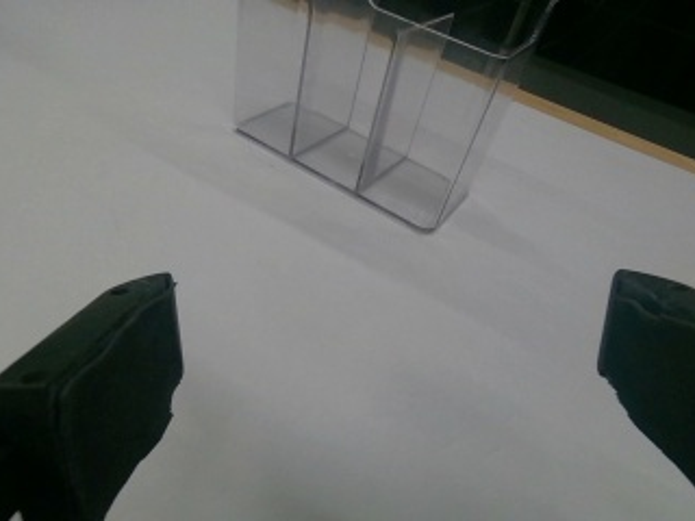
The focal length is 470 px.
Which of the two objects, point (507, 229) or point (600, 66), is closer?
point (507, 229)

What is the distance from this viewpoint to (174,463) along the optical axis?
130mm

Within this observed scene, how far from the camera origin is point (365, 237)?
22.0cm

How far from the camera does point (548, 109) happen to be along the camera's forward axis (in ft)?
1.464

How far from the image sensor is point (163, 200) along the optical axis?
20.8 centimetres

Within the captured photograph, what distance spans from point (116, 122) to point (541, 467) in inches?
9.76

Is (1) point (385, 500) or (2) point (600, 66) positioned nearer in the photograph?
(1) point (385, 500)

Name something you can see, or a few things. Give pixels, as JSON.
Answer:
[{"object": "clear plastic organiser", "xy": [378, 98]}]

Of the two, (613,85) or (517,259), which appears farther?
(613,85)

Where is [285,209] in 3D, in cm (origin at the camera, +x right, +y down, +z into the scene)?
(-2.9, -2.4, 22.2)

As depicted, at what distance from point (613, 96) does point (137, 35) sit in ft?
5.241

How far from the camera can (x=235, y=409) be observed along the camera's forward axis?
14.5 centimetres

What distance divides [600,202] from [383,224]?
0.509ft

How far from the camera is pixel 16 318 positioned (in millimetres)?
152

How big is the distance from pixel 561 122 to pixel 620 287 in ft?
1.107

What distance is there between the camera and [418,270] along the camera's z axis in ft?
0.692

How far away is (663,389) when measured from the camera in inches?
2.94

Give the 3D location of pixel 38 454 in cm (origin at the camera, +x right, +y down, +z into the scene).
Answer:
(-3.8, 2.4, 5.7)
